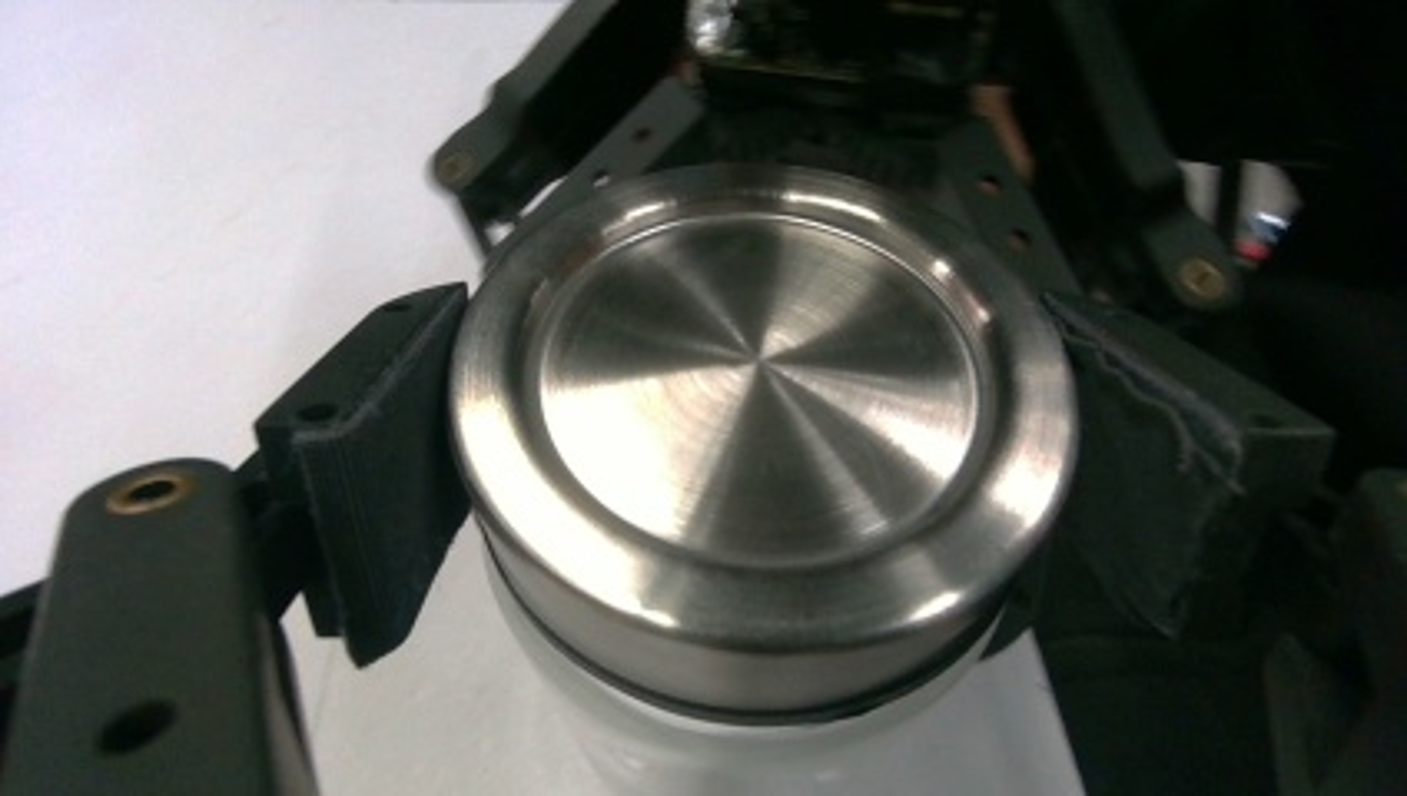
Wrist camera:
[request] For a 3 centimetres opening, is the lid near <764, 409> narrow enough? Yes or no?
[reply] no
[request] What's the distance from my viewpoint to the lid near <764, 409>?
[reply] 83 millimetres
